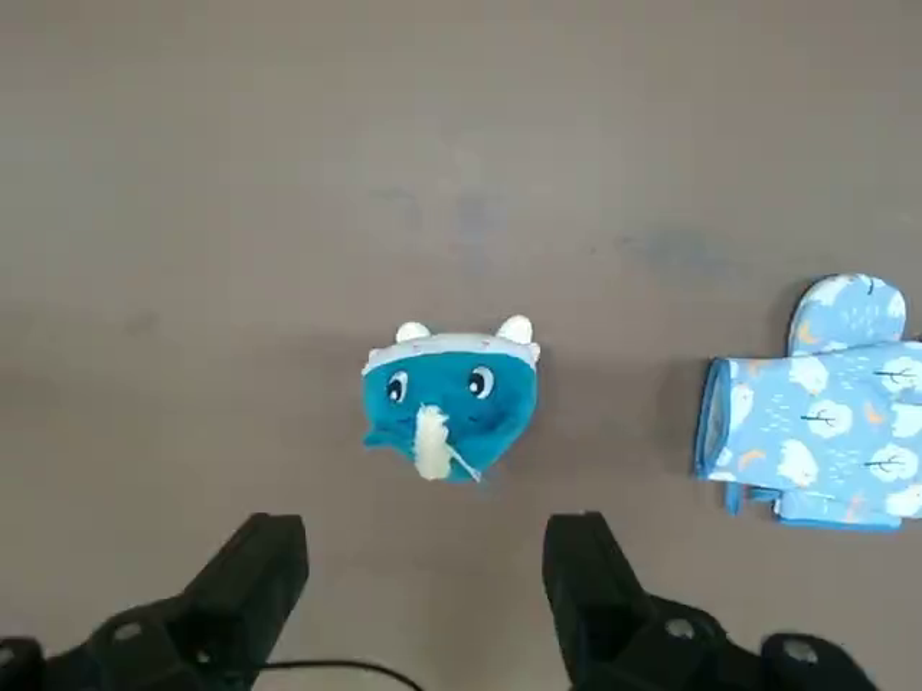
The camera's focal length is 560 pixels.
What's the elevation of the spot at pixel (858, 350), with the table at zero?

2.6 centimeters

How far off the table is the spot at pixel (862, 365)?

3.5 centimeters

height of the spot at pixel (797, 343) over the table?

1.9 centimeters

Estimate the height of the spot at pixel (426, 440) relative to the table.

19.7 centimeters

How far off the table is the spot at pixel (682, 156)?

0.0 centimeters

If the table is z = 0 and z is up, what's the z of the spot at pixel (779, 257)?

0.0 centimeters

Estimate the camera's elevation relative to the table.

56.9 centimeters

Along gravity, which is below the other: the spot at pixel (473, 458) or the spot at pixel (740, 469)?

the spot at pixel (740, 469)

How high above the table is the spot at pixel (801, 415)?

4.4 centimeters

